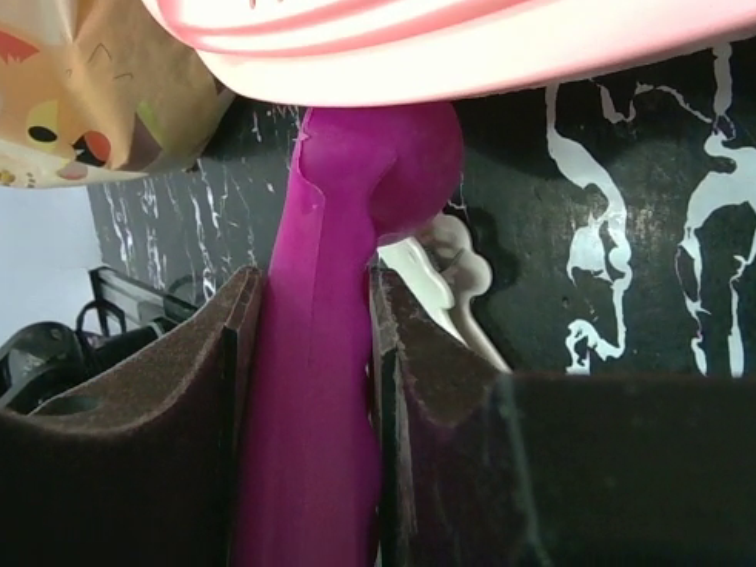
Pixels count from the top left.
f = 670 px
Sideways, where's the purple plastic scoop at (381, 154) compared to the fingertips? right by 1.5 cm
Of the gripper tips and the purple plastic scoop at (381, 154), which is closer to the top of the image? the purple plastic scoop at (381, 154)
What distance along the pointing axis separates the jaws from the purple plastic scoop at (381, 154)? 3.4 cm
